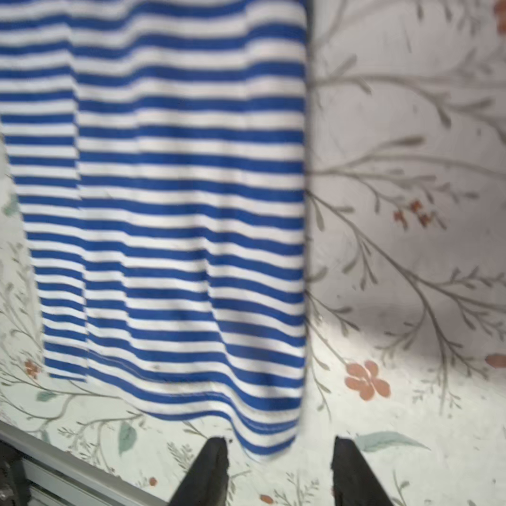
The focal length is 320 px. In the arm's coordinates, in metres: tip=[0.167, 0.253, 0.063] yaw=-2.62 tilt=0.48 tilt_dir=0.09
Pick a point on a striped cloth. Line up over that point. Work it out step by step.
Striped cloth: at (152, 97)
Spot straight below the gripper: (327, 367)
Error right in the picture ≈ -0.071 m
Error up in the picture ≈ 0.104 m
Picture right, in the arm's axes = (cos(yaw), sin(yaw)) = (cos(-2.62), sin(-2.62)) = (-0.867, -0.498)
Picture up, in the arm's axes = (-sin(yaw), cos(yaw)) = (0.498, -0.867)
Move = error right × picture right + error up × picture up = -0.071 × (-0.867, -0.498) + 0.104 × (0.498, -0.867) = (0.113, -0.055) m
New position = tip + move = (0.167, 0.253) + (0.113, -0.055) = (0.280, 0.198) m
Length of the move = √(0.113² + (-0.055)²) = 0.126 m
Lined up before moving (within 0.02 m)? 0.126 ≥ 0.02, so no
